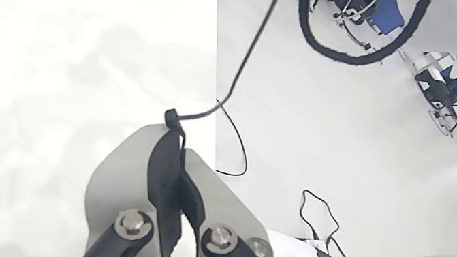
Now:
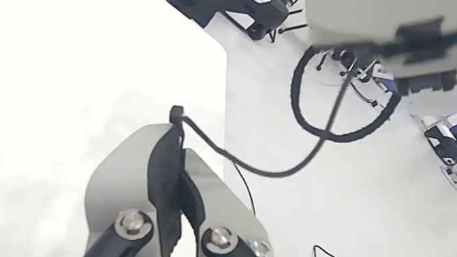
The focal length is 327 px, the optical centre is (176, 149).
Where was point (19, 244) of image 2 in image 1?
out of view
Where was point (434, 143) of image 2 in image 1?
[424, 86]
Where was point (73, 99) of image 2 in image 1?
[49, 45]
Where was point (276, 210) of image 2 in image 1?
[266, 157]
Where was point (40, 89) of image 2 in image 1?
[10, 35]
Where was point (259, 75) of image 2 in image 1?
[250, 18]
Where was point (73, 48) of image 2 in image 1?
out of view
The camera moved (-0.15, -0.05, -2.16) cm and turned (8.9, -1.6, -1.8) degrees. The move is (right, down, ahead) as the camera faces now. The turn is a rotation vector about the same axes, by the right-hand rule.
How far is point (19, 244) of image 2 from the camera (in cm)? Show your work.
Match in image 1: out of view, so can't triangulate
Estimated depth ≈ 23.7 cm
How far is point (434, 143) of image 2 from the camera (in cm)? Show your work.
Match in image 1: (424, 86)
Lens distortion: too large to triangulate
Estimated depth ≈ 439.8 cm
